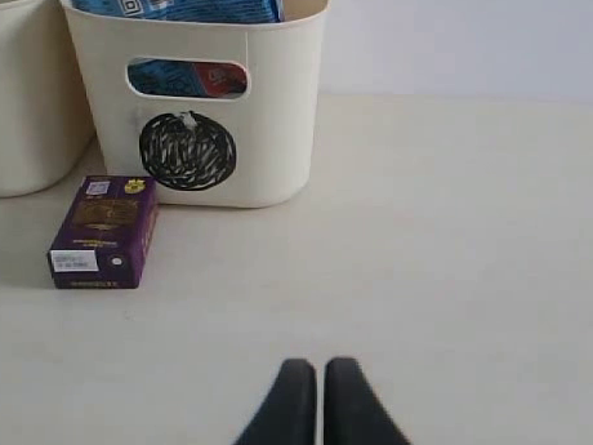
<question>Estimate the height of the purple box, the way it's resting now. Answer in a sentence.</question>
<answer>In this pose, the height of the purple box is 0.030 meters.</answer>
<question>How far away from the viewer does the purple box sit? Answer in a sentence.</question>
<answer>The photo places the purple box at a depth of 0.391 meters.</answer>
